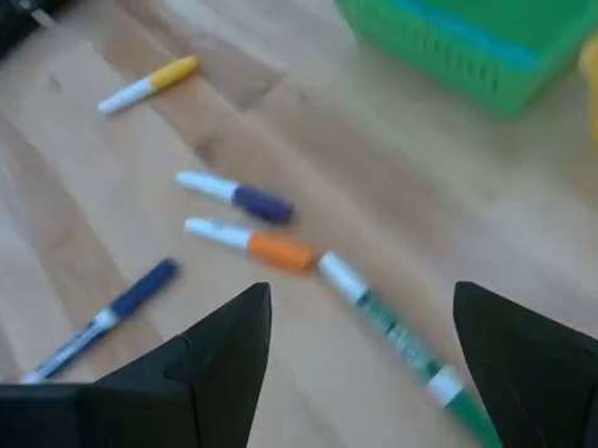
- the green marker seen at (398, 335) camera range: 184 mm
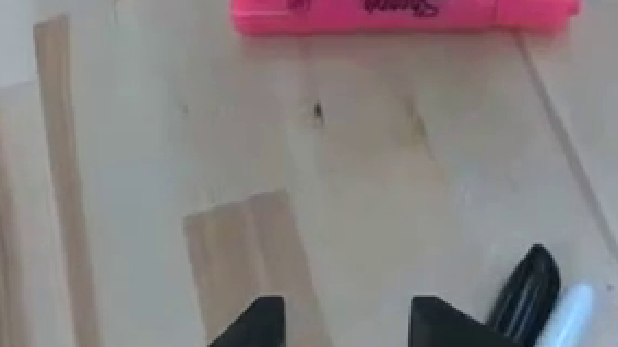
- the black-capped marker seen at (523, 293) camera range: 214 mm
